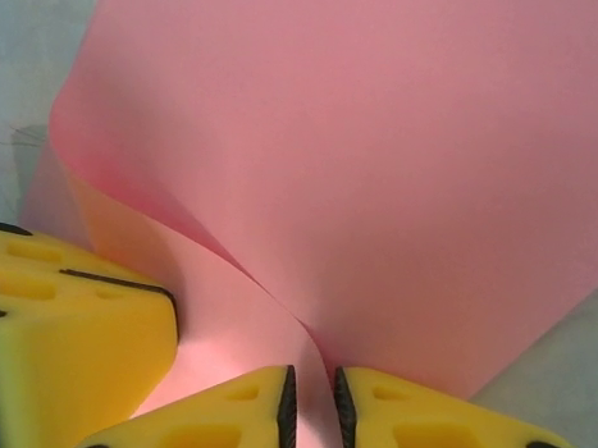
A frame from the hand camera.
Operator: Under 4.2 inches from my fingertips to the paper @ 416,123? (yes/no)
Robot: Yes.
